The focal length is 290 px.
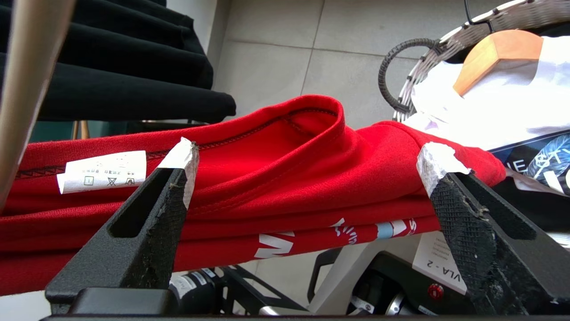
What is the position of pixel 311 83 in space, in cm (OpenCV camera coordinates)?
(9.5, -30.0, 112.1)

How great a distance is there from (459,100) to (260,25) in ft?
3.531

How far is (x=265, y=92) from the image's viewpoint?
50.96 inches

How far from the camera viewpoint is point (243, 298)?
51.6cm

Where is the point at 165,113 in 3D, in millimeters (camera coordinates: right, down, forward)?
(-202, -78, 481)

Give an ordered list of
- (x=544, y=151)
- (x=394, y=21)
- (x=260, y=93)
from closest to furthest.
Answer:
(x=544, y=151), (x=394, y=21), (x=260, y=93)

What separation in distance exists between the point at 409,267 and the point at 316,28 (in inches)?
35.36

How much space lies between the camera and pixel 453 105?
471mm

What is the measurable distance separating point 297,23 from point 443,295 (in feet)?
3.465

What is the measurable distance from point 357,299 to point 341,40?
33.03 inches

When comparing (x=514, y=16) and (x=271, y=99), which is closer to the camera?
(x=514, y=16)

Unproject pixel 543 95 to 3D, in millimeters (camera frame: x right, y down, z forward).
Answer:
(358, -90, 400)

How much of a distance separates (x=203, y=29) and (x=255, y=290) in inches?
51.18

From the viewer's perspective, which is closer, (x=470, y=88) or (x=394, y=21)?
(x=470, y=88)

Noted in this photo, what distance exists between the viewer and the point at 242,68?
1405 millimetres

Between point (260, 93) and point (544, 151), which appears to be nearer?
point (544, 151)

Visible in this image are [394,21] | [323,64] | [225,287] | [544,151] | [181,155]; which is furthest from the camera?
[323,64]

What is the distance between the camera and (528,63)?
1.337 ft

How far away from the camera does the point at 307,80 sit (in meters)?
1.132

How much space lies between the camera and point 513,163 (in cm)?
40.6

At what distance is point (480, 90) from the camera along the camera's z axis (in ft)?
1.494

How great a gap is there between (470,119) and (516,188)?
0.123 metres

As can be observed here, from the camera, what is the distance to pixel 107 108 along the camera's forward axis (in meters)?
0.409
